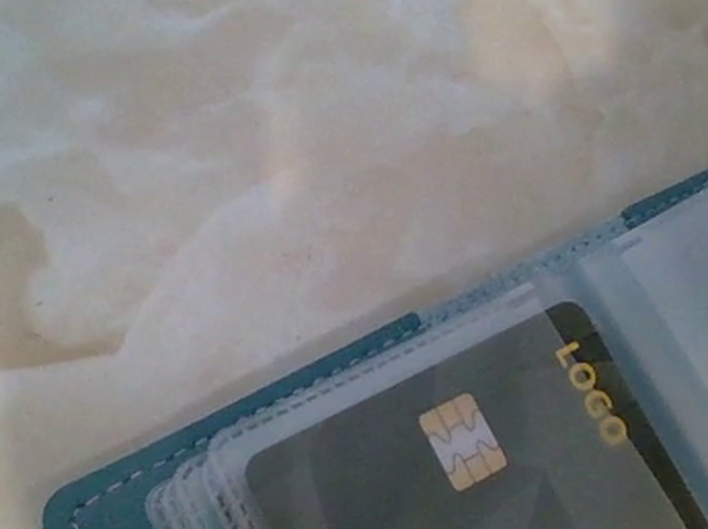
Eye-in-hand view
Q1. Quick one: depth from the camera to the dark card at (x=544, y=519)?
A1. It's roughly 10.4 centimeters from the lens.

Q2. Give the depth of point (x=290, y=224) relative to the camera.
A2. The camera is 12.0 centimeters from point (x=290, y=224).

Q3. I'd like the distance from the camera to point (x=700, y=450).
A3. About 12.0 centimeters.

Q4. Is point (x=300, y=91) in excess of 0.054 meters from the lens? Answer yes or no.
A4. Yes.

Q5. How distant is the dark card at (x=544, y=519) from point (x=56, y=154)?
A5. approx 8.2 centimeters

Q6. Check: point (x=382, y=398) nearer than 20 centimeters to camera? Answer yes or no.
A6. Yes.

